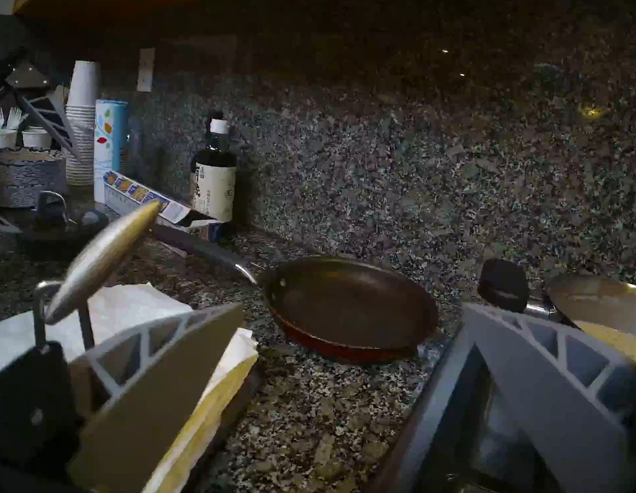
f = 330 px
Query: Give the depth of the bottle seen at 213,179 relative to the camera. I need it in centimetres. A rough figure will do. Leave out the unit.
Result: 55
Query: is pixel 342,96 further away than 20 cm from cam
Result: Yes.
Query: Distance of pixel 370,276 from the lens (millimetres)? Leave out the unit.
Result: 463
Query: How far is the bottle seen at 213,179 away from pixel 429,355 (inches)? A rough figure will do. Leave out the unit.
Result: 17
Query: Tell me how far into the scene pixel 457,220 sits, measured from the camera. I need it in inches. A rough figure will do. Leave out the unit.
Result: 17
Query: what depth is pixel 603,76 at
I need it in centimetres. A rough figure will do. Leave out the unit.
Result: 30
